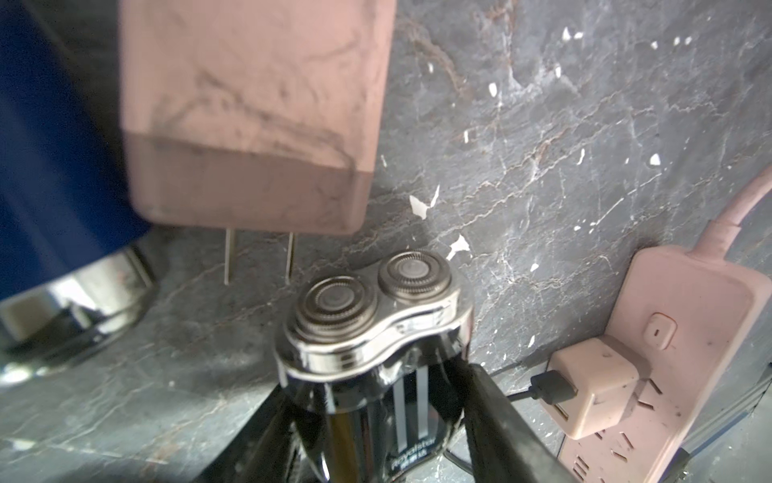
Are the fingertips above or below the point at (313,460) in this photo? above
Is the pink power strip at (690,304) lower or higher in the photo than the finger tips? higher
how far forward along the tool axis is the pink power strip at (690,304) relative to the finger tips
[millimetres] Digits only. 39
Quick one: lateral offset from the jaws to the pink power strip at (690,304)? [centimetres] 14.8 to the right
